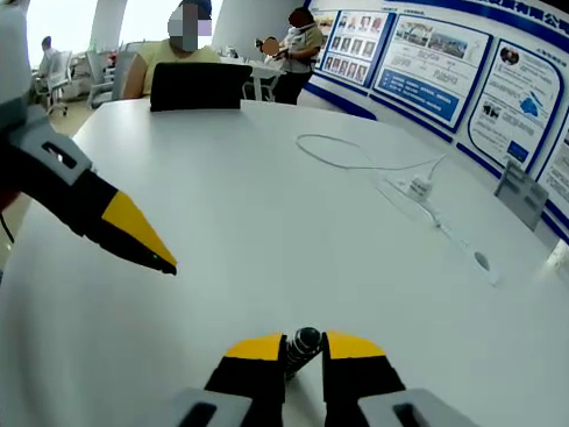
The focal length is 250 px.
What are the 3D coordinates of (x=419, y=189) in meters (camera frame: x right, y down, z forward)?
(0.231, -0.043, 0.374)

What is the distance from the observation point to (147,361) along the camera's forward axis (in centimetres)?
11.6

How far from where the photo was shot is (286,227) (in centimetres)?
25.4

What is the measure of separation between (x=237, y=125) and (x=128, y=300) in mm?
413

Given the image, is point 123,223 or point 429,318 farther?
point 429,318

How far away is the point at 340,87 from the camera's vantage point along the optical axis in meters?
2.95

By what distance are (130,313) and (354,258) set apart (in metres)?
0.21

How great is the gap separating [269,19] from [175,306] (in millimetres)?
4859

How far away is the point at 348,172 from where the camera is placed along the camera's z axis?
16.13 inches

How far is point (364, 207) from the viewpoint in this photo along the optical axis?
0.33 metres

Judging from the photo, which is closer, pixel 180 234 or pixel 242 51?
pixel 180 234

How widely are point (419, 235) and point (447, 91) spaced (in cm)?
217.6

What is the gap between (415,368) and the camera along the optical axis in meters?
0.15

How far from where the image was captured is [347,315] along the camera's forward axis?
0.594ft

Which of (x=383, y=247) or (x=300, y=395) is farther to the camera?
(x=383, y=247)

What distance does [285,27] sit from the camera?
3.61 m

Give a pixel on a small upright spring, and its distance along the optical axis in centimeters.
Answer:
(303, 342), 10.1 centimeters

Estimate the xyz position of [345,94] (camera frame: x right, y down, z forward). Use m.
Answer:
(0.775, -1.584, 2.908)
